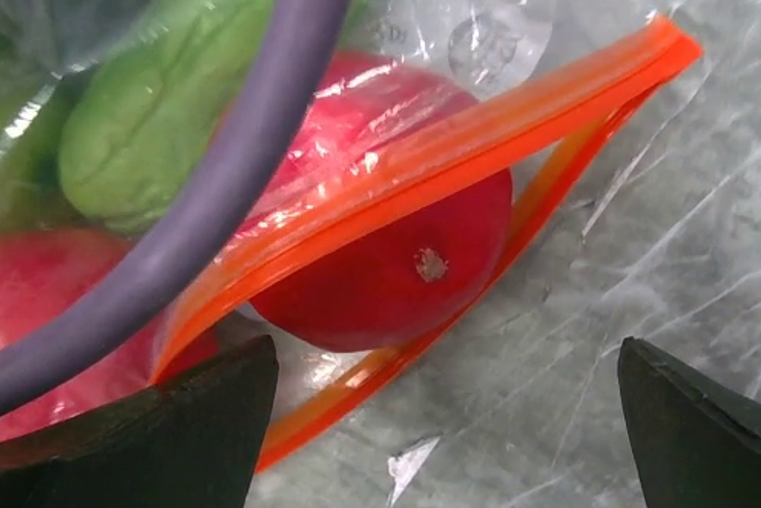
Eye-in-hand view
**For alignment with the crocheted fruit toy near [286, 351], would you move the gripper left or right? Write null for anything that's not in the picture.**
null

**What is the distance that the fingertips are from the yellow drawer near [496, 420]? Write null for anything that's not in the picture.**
null

